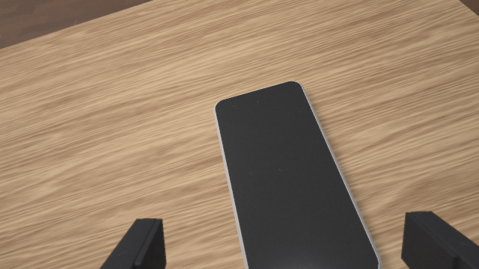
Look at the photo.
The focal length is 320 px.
Operator: Follow the gripper's pointing line: does it get within 1 cm of the phone?
Robot: No.
Operator: Tell me the horizontal and vertical moves to align the end effector with the spot at (230, 145).
Robot: 2.1 cm left and 0.0 cm up.
Operator: Is moving up or moving down in the wrist cam view what aims the gripper at the spot at (7, 107)?
Robot: Up.
Operator: The spot at (7, 107) sits on which side of the fingers, left or right?
Robot: Left.
Operator: In the wrist camera image, what side-to-side and up-down translation aligns the tool tip with the spot at (475, 144)?
Robot: 13.0 cm right and 0.7 cm up.
Operator: How far away along the pointing direction is the phone from the gripper fingertips?
Robot: 8.6 cm.
